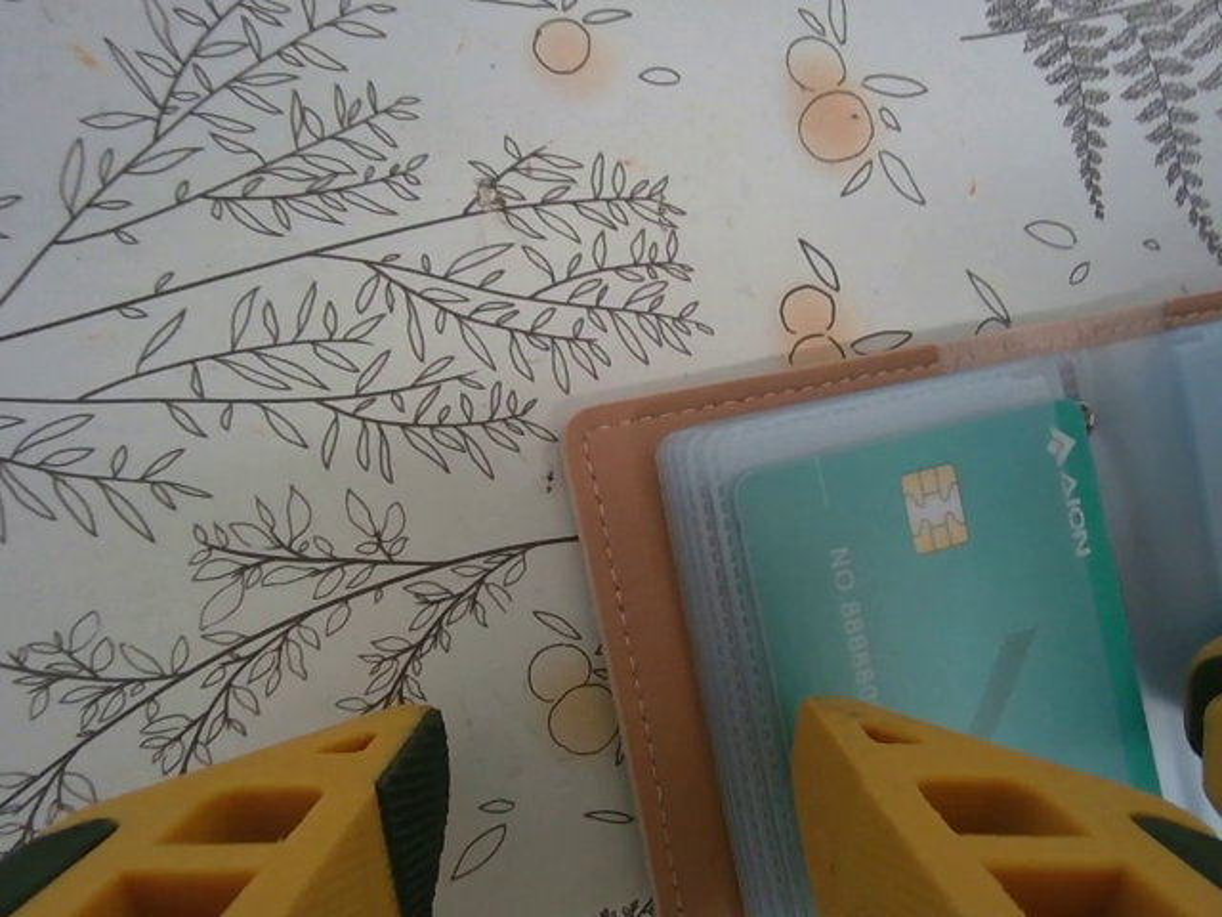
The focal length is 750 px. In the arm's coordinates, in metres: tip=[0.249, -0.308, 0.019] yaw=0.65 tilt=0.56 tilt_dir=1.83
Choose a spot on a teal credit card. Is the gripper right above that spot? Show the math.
Teal credit card: at (936, 583)
Spot straight below the gripper: (603, 720)
Offset right in the image ≈ 0.046 m
Offset up in the image ≈ 0.018 m
Image right, in the arm's axes = (cos(yaw), sin(yaw)) = (cos(0.65), sin(0.65)) = (0.796, 0.605)
Image up, in the arm's axes = (-sin(yaw), cos(yaw)) = (-0.605, 0.796)
Move = offset right · image right + offset up · image up = 0.046 · (0.796, 0.605) + 0.018 · (-0.605, 0.796) = (0.026, 0.042) m
Goal = tip + move = (0.249, -0.308) + (0.026, 0.042) = (0.275, -0.266) m
Distance to move = √(0.026² + 0.042²) = 0.049 m
Lined up (within 0.02 m)? 0.049 ≥ 0.02, so no
